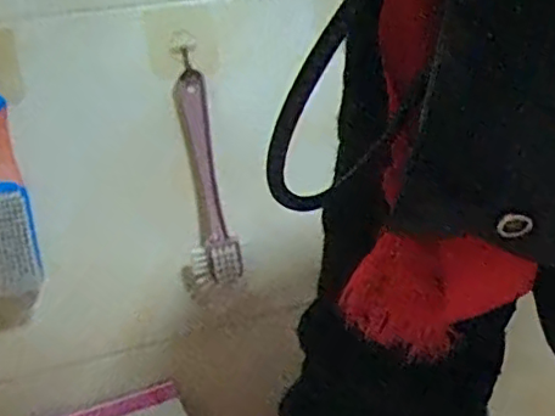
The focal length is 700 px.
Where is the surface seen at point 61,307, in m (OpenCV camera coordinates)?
(-0.196, 0.090, 0.641)

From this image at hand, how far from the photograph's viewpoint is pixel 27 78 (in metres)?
0.578

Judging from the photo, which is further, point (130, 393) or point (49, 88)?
point (130, 393)

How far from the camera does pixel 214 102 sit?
0.627m

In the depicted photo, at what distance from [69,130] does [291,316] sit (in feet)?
0.893

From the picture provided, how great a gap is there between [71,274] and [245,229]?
164mm

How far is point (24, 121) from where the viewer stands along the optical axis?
0.581 meters

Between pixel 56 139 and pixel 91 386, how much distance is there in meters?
0.235

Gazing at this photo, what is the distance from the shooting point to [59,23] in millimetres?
604

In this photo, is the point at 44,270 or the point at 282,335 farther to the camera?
the point at 282,335

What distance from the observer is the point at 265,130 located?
649mm

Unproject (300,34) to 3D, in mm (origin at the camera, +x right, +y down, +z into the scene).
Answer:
(21, -163, 656)

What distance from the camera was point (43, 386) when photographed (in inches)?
25.17

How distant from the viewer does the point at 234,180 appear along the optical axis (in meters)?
0.642

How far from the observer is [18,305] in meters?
0.604

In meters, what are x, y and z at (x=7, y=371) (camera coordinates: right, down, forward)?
(-0.235, 0.142, 0.616)

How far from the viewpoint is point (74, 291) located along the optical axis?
650 millimetres

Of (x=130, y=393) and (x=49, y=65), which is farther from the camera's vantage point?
(x=130, y=393)

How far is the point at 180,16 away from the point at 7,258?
0.820 ft

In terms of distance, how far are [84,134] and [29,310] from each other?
0.542 ft

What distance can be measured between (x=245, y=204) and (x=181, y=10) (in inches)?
7.12
